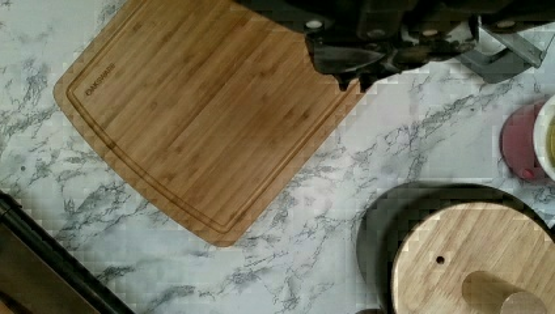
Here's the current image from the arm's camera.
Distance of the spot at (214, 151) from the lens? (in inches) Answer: Seen from the camera, the spot at (214, 151) lies at a depth of 19.0 in.
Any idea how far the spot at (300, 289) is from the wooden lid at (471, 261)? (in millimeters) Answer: distance from the spot at (300, 289) to the wooden lid at (471, 261) is roughly 224 mm
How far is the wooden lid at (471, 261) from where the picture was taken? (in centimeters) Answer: The wooden lid at (471, 261) has a depth from the camera of 32.6 cm.
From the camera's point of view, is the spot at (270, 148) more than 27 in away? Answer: No
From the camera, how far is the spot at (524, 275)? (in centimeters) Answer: The depth of the spot at (524, 275) is 32.6 cm.
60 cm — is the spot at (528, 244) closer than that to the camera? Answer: Yes
